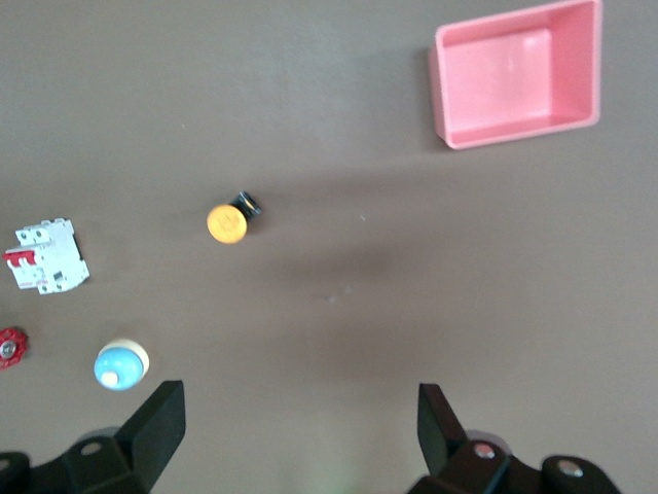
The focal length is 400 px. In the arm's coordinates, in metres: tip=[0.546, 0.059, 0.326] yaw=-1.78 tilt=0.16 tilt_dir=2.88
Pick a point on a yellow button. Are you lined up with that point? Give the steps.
Yellow button: pixel (227, 223)
Where the gripper would land: (322, 222)
Offset right in the image ≈ -0.094 m
Offset up in the image ≈ 0.017 m
Image right, in the arm's axes = (cos(yaw), sin(yaw)) = (cos(-1.78), sin(-1.78)) = (-0.208, -0.978)
Image up, in the arm's axes = (-sin(yaw), cos(yaw)) = (0.978, -0.208)
Move = offset right × image right + offset up × image up = -0.094 × (-0.208, -0.978) + 0.017 × (0.978, -0.208) = (0.036, 0.088) m
New position = tip + move = (0.546, 0.059) + (0.036, 0.088) = (0.582, 0.147) m
Distance to move = √(0.036² + 0.088²) = 0.095 m
Lined up (within 0.02 m)? 0.095 ≥ 0.02, so no
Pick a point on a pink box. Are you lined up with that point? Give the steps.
Pink box: pixel (515, 74)
Where the gripper would land: (322, 222)
Offset right in the image ≈ 0.214 m
Offset up in the image ≈ 0.165 m
Image right, in the arm's axes = (cos(yaw), sin(yaw)) = (cos(-1.78), sin(-1.78)) = (-0.208, -0.978)
Image up, in the arm's axes = (-sin(yaw), cos(yaw)) = (0.978, -0.208)
Move = offset right × image right + offset up × image up = 0.214 × (-0.208, -0.978) + 0.165 × (0.978, -0.208) = (0.117, -0.244) m
New position = tip + move = (0.546, 0.059) + (0.117, -0.244) = (0.663, -0.185) m
Distance to move = √(0.117² + (-0.244)²) = 0.271 m
Lined up (within 0.02 m)? 0.271 ≥ 0.02, so no
